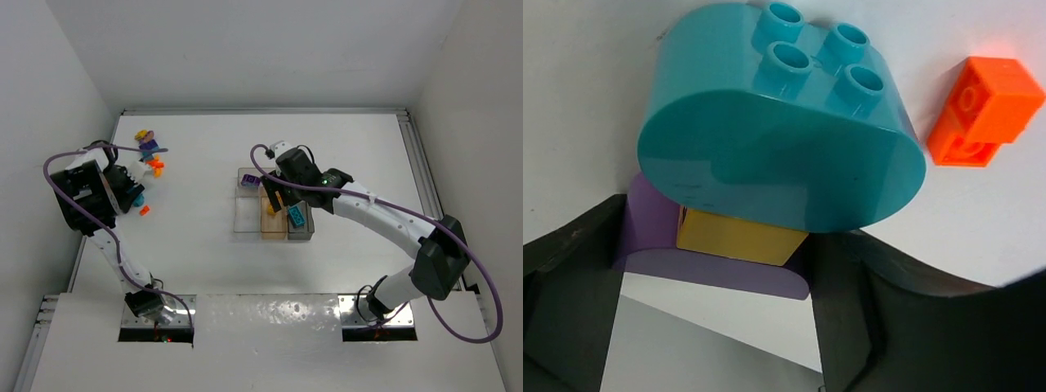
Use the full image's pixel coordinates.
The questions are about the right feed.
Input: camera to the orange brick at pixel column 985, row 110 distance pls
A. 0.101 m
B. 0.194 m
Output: A. 0.101 m
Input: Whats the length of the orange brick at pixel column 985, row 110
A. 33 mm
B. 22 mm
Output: A. 33 mm
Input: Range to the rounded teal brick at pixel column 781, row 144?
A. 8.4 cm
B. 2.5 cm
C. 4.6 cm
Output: A. 8.4 cm
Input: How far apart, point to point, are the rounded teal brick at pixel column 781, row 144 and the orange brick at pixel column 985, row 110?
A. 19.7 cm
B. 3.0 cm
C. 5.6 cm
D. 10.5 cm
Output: C. 5.6 cm
